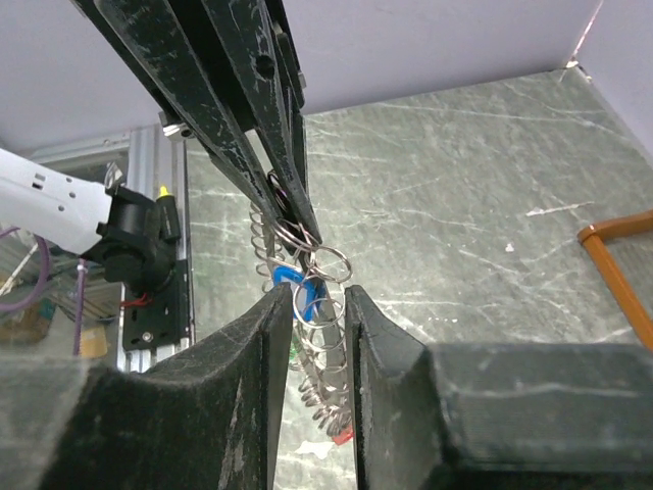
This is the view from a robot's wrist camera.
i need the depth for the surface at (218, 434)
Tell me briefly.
Roughly 6.0 centimeters from the viewpoint.
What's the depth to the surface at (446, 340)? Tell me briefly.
About 49.1 centimeters from the camera.
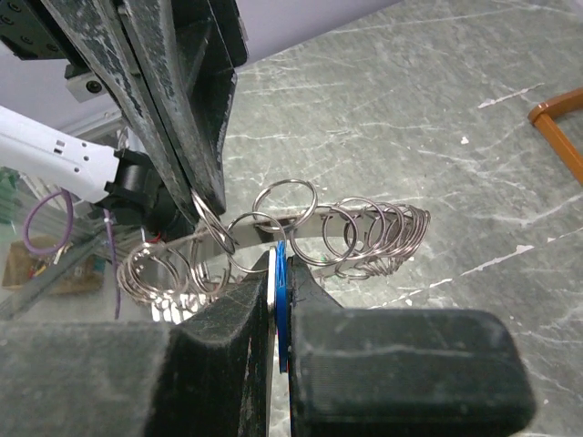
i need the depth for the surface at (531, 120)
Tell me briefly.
Roughly 51.4 centimeters from the viewpoint.
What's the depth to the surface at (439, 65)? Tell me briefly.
About 60.1 centimeters from the camera.
